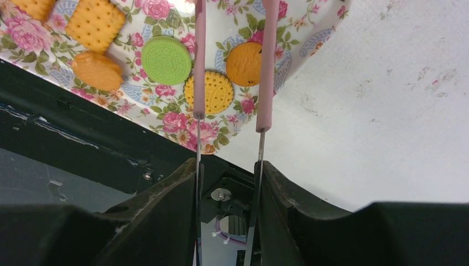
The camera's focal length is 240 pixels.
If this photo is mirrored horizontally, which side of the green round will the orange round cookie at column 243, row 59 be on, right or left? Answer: left
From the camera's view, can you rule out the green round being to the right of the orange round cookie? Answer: yes
